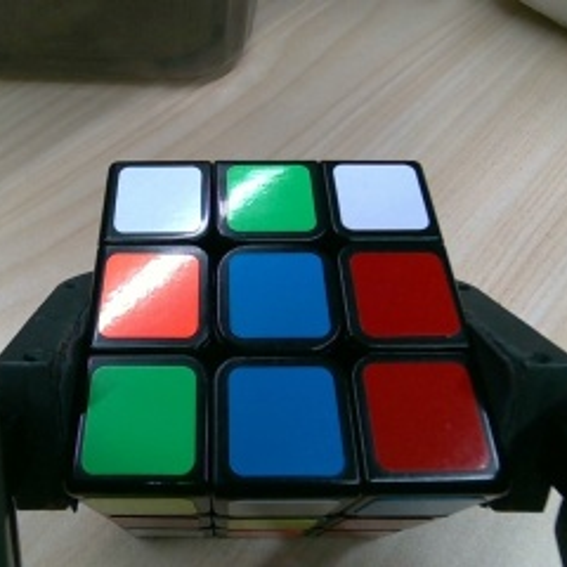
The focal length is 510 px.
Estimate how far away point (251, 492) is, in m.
0.060
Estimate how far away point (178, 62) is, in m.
0.183
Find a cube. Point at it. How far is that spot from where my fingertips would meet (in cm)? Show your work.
Where the fingertips would meet: pixel (263, 317), depth: about 11.4 cm
Cube: pixel (282, 324), depth: about 7.0 cm
Ahead = object depth - fingertip depth = 7.0 - 11.4 = -4.4 cm
Right of the fingertips: about -0.1 cm
Down from the fingertips: about -0.2 cm
Total distance = sqrt(ahead^2 + right^2 + down^2) = sqrt((-4.4)^2 + (-0.1)^2 + (-0.2)^2) = 4.4 cm
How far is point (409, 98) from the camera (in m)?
0.185
